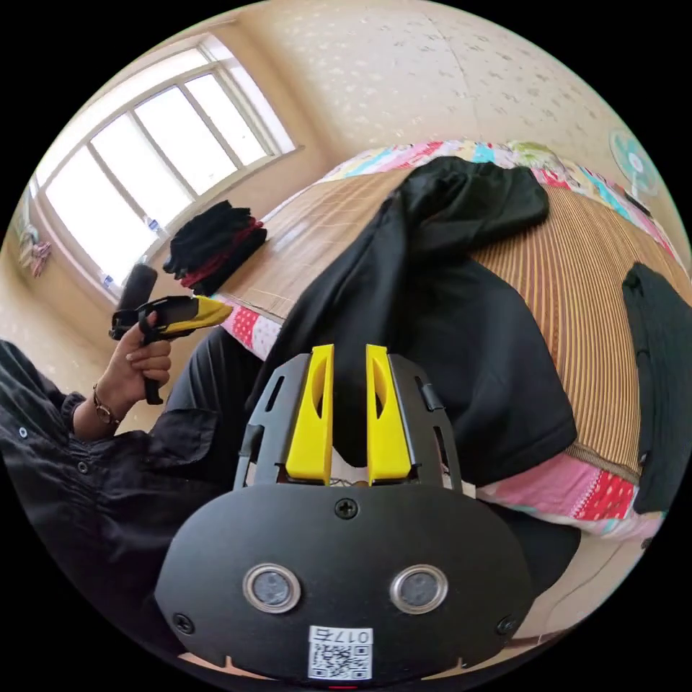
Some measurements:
nearer item, pixel (228,481) vs pixel (434,205) = pixel (228,481)
shallower of pixel (362,259) and pixel (453,398) = pixel (453,398)
pixel (232,259) depth (cm) = 59.5
3D distance between pixel (434,205) and pixel (478,221) (cm) = 11.8
measured distance pixel (362,259) to pixel (453,398) (cm) = 22.2
measured depth of pixel (391,308) (cm) = 23.1
depth of pixel (478,221) (cm) = 26.2
